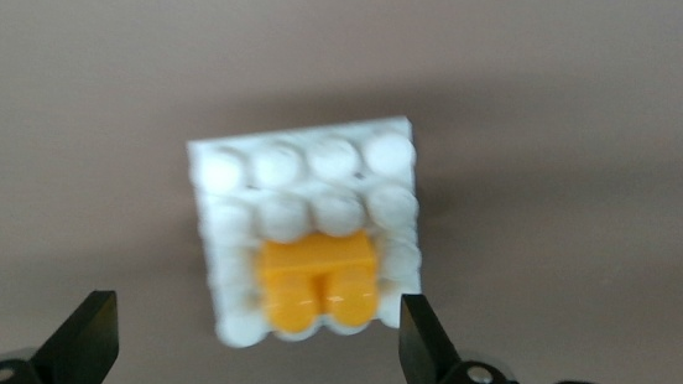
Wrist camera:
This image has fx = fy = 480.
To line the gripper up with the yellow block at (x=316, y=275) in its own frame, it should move 0.024 m to the right and 0.026 m down.
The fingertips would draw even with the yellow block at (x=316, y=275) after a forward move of 0.088 m.
